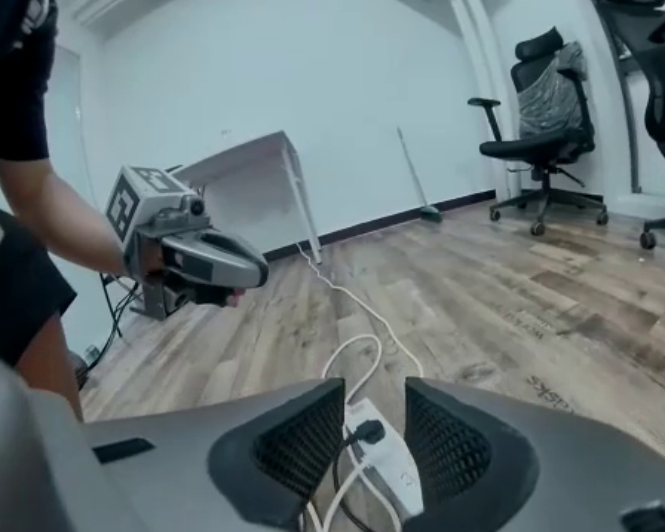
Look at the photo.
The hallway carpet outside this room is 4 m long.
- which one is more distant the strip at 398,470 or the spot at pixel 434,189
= spot at pixel 434,189
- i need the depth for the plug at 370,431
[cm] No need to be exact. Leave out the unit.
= 29
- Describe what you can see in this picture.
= A white power strip with cables lies on a wood-look floor between dark gripper jaws, with a person holding a grey device with a black-and-white marker on the left, and a white table, a broom-like tool and black office chairs by the walls behind.
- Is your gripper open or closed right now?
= My gripper is open, with a gap between its two jaws.
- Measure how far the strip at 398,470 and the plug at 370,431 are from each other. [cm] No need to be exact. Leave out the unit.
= 7
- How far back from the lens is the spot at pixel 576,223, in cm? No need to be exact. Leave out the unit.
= 75
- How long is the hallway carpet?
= The hallway carpet is 4 m long.
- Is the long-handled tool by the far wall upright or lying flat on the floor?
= Upright, leaning slightly
